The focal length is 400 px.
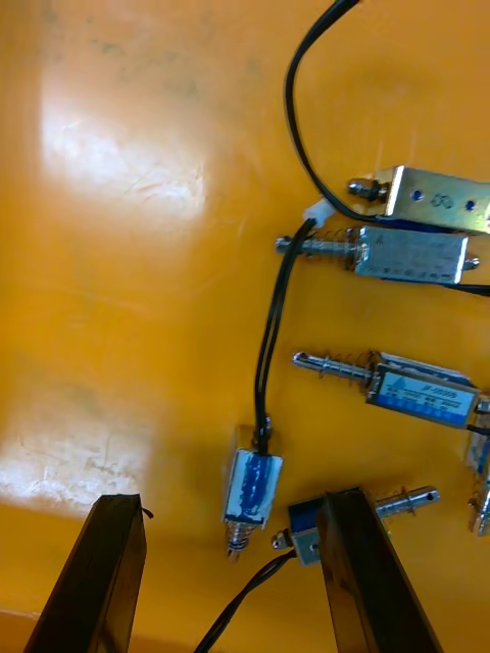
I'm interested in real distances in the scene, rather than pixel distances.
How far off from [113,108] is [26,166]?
0.031 metres

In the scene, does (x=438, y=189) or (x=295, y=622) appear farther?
(x=295, y=622)

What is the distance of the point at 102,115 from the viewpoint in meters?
0.113

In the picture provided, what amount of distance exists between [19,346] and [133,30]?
0.100 metres

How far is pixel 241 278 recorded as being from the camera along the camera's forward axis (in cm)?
12.4

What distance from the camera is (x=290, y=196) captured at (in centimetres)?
11.9

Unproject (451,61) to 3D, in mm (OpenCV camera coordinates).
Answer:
(60, -71, 111)

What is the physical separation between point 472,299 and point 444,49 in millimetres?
73

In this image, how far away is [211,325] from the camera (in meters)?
0.128

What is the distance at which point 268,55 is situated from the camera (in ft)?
0.361

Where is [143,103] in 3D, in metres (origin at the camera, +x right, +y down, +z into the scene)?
(-0.026, -0.060, 0.113)

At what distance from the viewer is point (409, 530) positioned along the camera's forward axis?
147 mm

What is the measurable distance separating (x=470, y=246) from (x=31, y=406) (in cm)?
15.1

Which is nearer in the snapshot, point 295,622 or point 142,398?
point 142,398

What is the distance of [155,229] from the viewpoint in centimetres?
12.1

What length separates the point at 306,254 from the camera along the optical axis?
11.6 centimetres

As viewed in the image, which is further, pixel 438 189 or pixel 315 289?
pixel 315 289

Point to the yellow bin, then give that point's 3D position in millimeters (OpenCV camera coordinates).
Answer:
(121, 305), at (-36, -3, 126)
